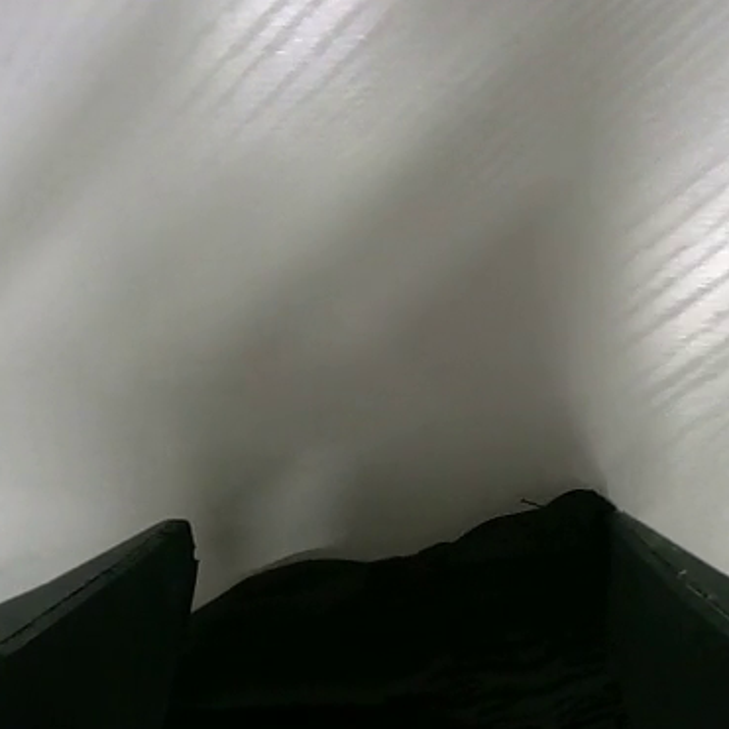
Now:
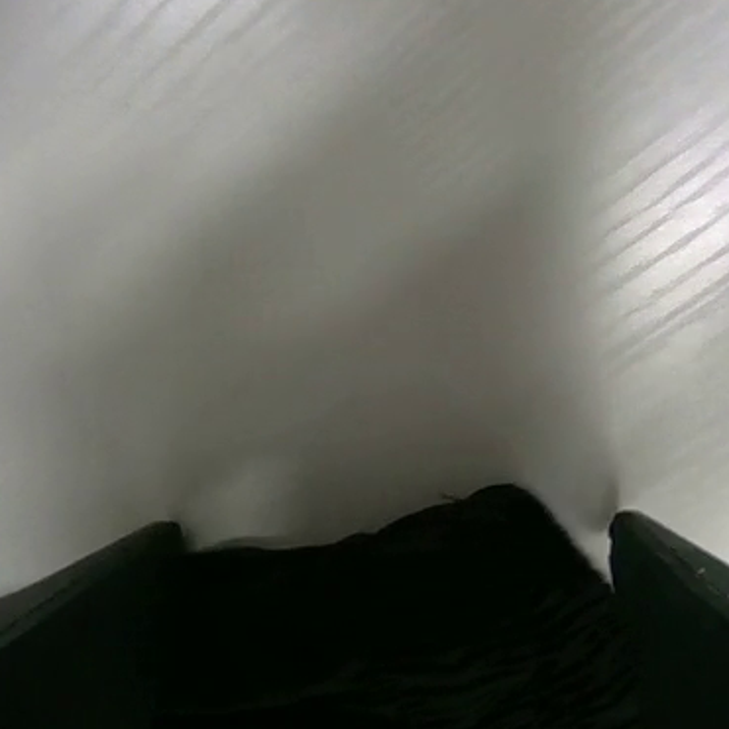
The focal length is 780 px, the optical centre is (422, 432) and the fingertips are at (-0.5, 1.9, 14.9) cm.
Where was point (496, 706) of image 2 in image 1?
[571, 718]
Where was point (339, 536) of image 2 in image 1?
[421, 546]
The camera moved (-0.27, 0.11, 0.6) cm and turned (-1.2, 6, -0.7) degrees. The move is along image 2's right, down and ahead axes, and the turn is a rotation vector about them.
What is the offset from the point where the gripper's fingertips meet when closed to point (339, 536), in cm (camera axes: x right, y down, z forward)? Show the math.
Same point in image 1: (421, 546)
Lens distortion: small
With the camera's turn undone = (421, 546) rotated by (1.2, -6, 0.7) degrees = (338, 529)
Disparity in y = 529 - 536 = -7 px, too small to triangulate
Depth by eye: about 15.4 cm
Right of the camera = (x - centre x) * depth / focal length = (339 - 422) * 15.4 / 780 = -1.6 cm
Down from the camera = (y - centre y) * depth / focal length = (536 - 432) * 15.4 / 780 = 2.1 cm
From the fingertips = (right, down, depth) - fingertips = (-1.6, 2.1, 15.4) - (-0.5, 1.9, 14.9) = (-1.1, 0.2, 0.5) cm
Would closing now pinch that exact spot? yes
